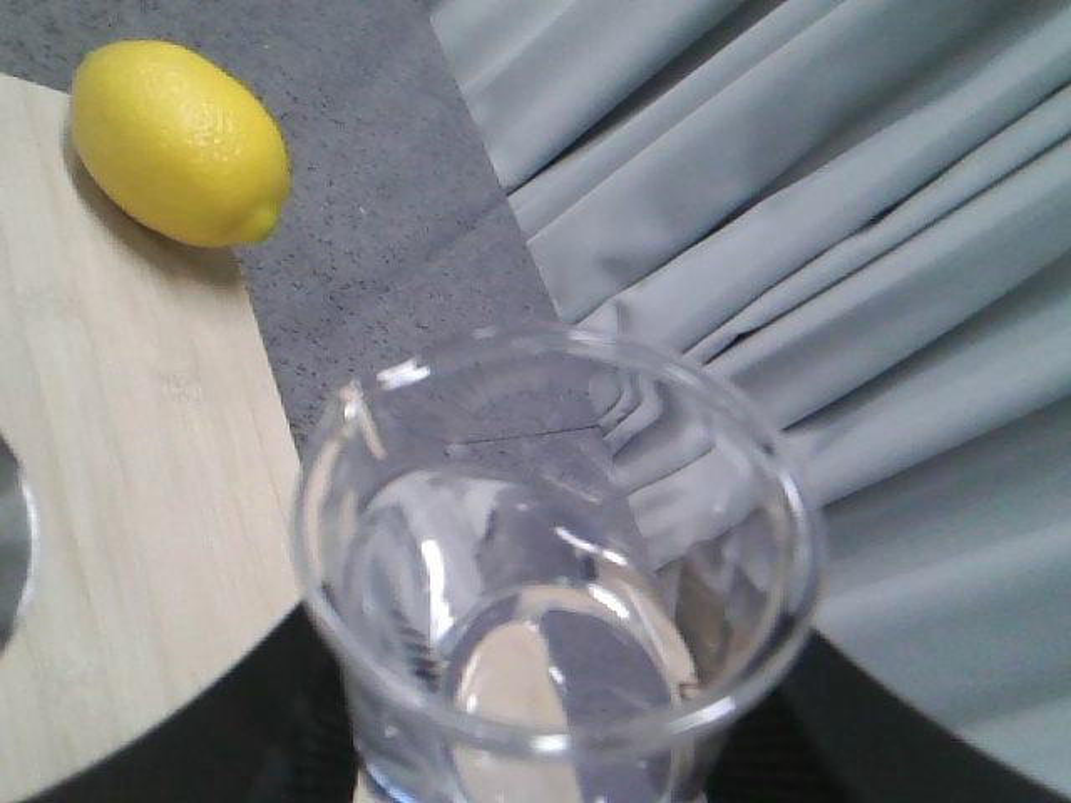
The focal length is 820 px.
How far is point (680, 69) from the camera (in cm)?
62.3
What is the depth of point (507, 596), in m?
0.088
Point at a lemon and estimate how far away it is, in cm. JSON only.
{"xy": [173, 138], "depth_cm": 29.2}
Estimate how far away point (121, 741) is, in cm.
23.9
